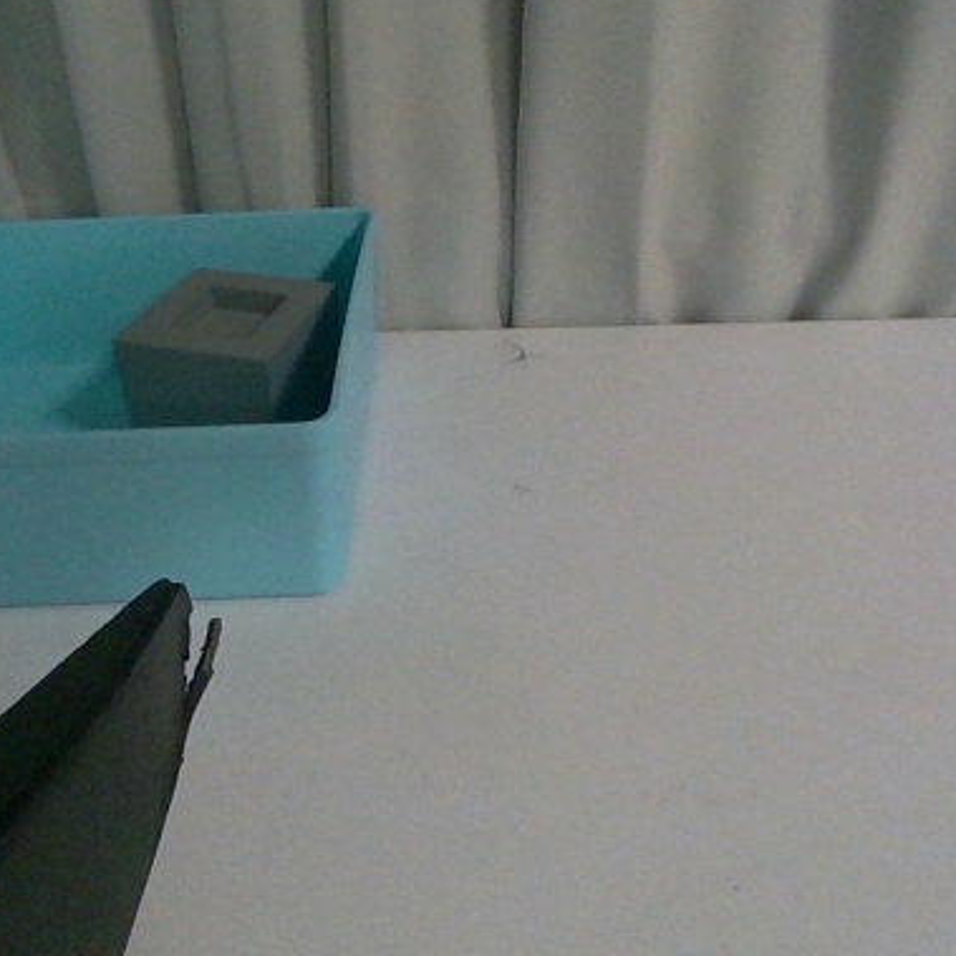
Looking through the camera, the rectangular-recess gray cube near (213, 356) is about 49.9 cm away.
The sideways correction needed to align the end effector with the rectangular-recess gray cube near (213, 356) is 14.0 cm to the left.
